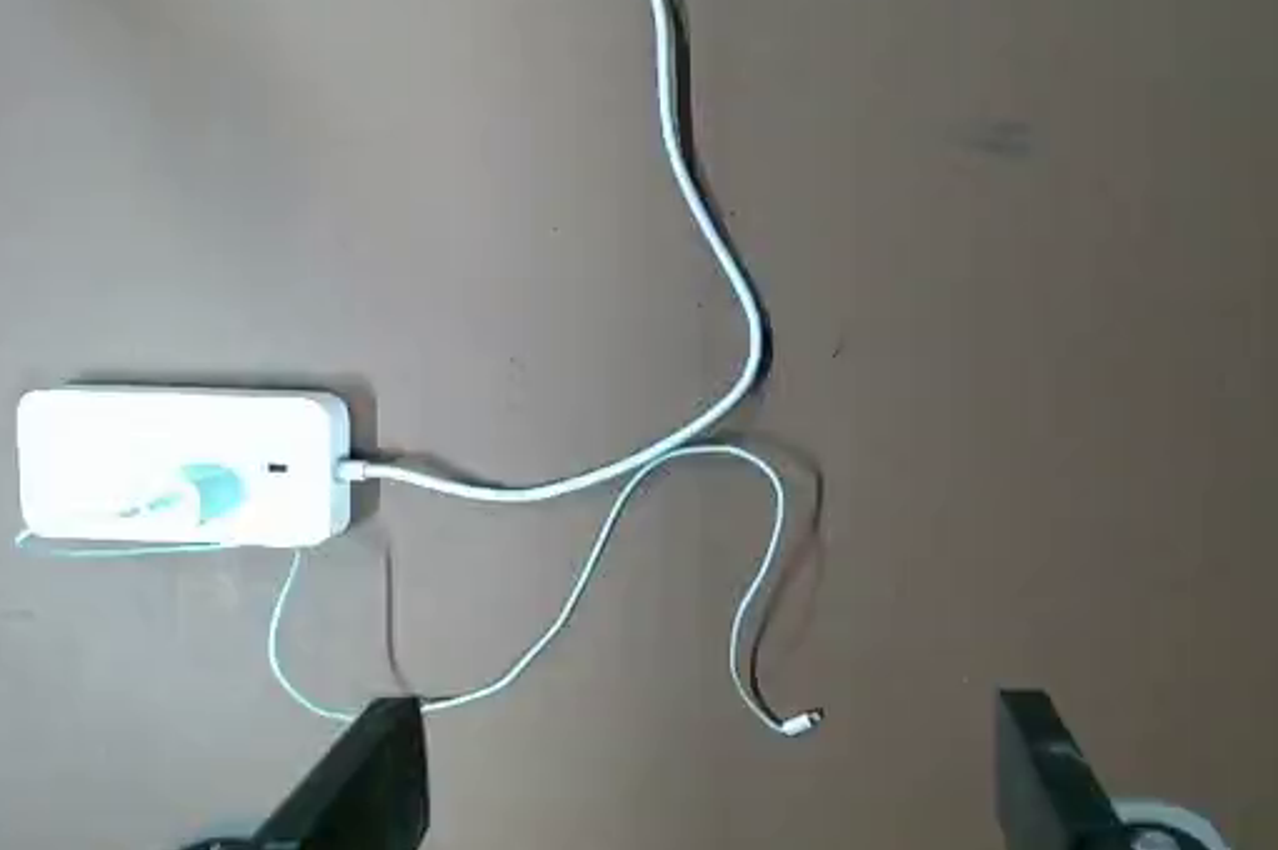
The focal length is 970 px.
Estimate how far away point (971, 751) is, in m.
0.599
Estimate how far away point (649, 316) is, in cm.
57.4
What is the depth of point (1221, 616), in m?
0.588
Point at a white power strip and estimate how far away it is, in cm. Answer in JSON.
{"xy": [123, 463], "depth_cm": 55.6}
